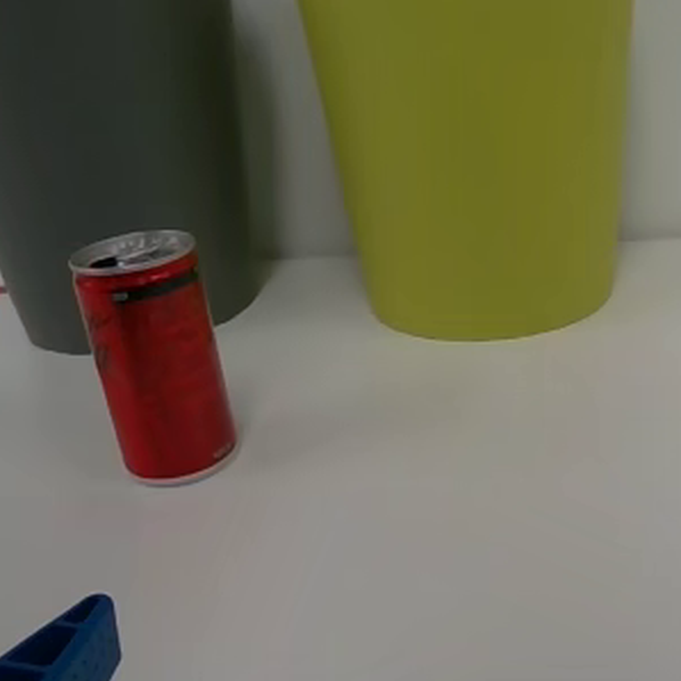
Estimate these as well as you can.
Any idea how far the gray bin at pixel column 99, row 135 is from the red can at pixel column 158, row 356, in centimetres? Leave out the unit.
18.8
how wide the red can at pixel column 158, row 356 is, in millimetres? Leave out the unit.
50
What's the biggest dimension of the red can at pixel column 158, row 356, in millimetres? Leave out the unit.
110
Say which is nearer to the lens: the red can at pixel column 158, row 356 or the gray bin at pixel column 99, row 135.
red can
